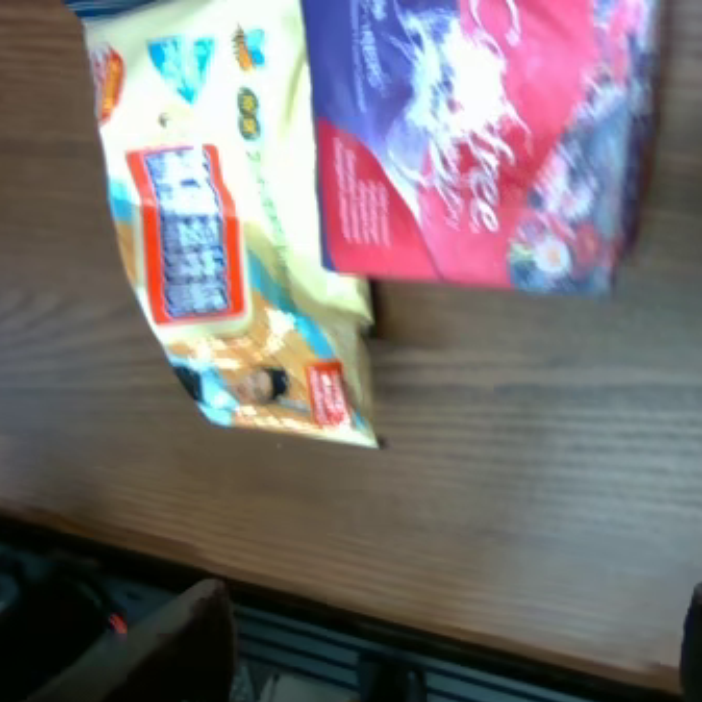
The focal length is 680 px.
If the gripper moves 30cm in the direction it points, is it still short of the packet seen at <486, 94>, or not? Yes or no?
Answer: no
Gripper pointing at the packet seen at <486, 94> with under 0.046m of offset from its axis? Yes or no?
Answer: no
